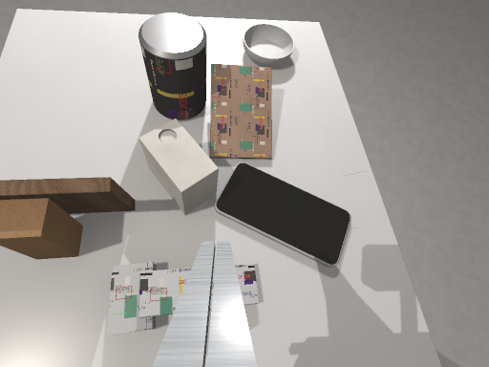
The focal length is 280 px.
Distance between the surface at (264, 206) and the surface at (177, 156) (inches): 5
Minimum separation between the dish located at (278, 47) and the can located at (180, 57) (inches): 4
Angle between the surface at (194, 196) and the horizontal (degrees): 90
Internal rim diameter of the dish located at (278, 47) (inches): 3
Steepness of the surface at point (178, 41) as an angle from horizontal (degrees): 0
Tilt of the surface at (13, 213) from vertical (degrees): 90
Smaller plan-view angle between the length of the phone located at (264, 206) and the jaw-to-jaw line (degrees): 26
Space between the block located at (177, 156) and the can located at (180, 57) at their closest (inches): 2
